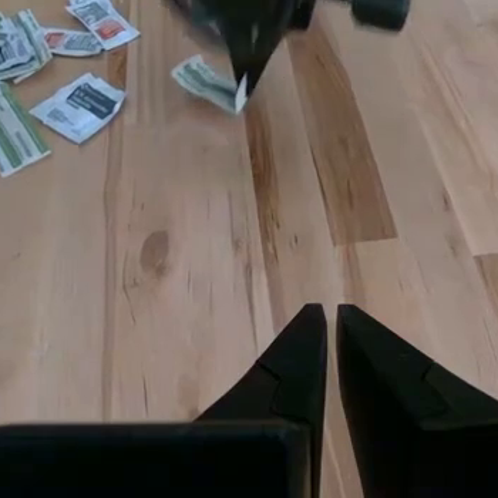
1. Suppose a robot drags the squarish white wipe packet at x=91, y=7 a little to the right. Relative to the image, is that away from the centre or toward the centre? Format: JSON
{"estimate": "toward the centre"}
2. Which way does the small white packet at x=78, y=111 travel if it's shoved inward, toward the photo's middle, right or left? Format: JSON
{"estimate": "right"}
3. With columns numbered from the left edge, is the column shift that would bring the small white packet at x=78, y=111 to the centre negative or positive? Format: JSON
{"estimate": "positive"}
